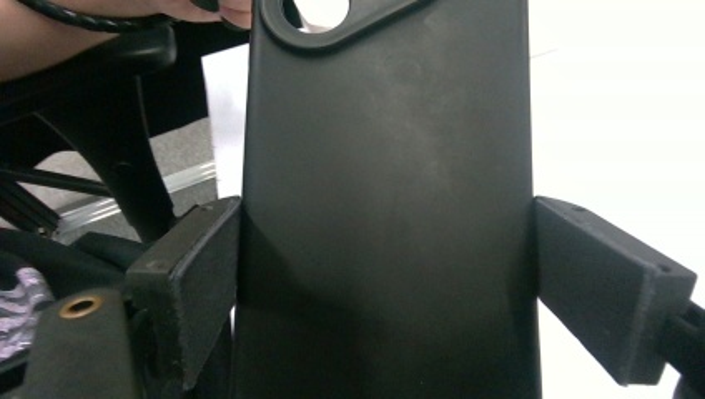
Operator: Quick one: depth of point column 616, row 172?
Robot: About 26.3cm
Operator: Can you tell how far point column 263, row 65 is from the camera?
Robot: About 8.3cm
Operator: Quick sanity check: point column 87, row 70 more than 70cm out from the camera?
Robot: No
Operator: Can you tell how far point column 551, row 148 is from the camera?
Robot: About 28.8cm
